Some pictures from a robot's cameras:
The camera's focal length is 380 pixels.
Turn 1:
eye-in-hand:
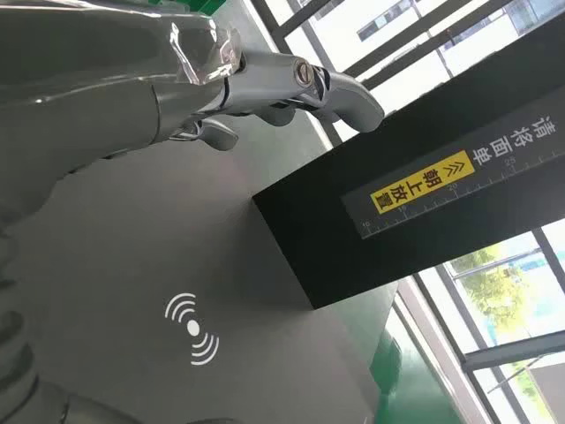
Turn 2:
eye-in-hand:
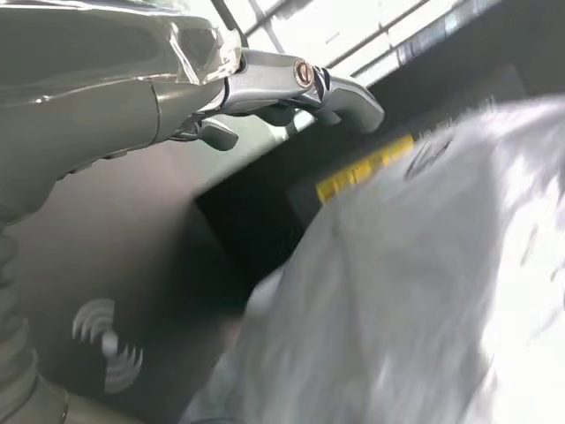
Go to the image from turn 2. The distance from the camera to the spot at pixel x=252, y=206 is 36.1 cm.
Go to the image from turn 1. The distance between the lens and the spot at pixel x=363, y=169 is 36.1 cm.
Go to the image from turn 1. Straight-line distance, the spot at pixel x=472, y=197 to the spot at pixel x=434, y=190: 3.1 cm.
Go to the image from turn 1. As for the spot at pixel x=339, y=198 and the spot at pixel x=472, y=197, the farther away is the spot at pixel x=339, y=198.
